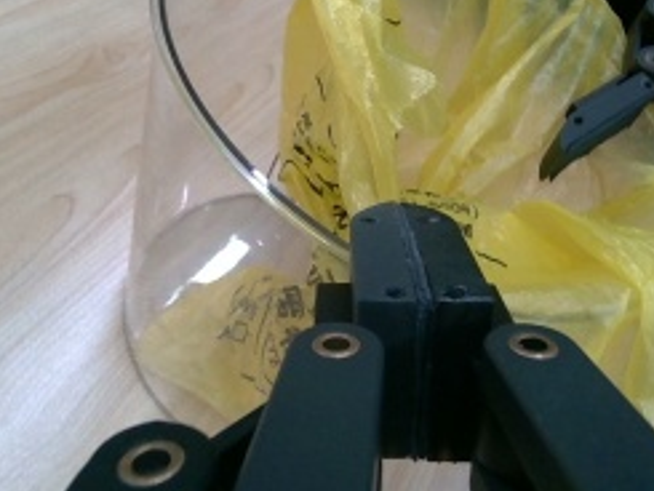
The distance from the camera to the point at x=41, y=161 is 28 centimeters.
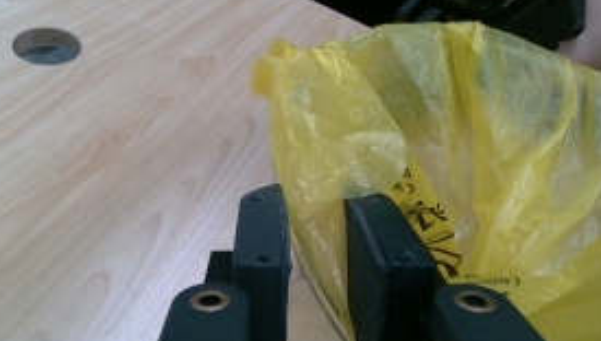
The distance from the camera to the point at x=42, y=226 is 26 centimeters.
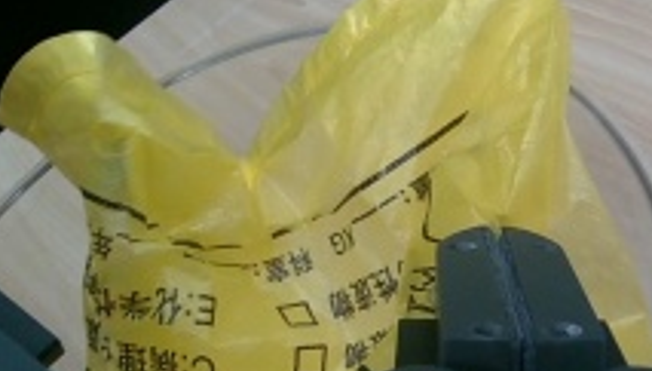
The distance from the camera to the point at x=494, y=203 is 15 centimeters.
